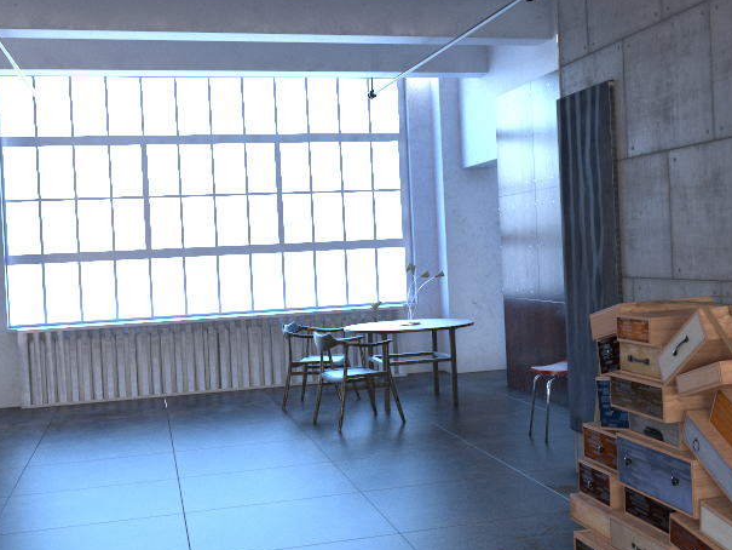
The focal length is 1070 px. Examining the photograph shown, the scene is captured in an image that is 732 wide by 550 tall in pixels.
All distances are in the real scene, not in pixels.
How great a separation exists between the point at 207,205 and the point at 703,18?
8591 mm

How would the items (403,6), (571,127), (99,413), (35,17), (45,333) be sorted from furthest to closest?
(45,333)
(99,413)
(403,6)
(35,17)
(571,127)

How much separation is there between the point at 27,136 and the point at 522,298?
589 centimetres

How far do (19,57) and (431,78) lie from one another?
15.8ft

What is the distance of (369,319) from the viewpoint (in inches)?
513

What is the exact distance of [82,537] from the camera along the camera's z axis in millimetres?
6406

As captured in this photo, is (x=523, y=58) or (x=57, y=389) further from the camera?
(x=57, y=389)

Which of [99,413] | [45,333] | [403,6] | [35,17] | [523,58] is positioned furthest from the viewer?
[45,333]

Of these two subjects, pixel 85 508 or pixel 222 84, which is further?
pixel 222 84

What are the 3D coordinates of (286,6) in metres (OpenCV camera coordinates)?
(-0.69, -2.33, 9.44)

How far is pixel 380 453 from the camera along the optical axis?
8.28 meters

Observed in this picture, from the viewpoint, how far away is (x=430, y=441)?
864 centimetres

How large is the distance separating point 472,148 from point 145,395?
4680 millimetres

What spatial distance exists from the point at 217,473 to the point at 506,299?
4.56 metres

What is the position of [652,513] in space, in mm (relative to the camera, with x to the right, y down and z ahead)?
(1223, 1019, 4484)

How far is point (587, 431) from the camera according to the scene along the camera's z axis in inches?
204

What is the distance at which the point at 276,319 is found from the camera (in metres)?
12.8

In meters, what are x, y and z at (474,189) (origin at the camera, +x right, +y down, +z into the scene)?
(1.33, -1.05, 13.10)

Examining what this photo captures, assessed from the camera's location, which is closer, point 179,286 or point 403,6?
point 403,6

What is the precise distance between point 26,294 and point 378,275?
4.02m

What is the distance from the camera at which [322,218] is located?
43.5ft

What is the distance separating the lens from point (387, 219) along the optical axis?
13.4 metres

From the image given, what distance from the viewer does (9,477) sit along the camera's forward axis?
8.36 m
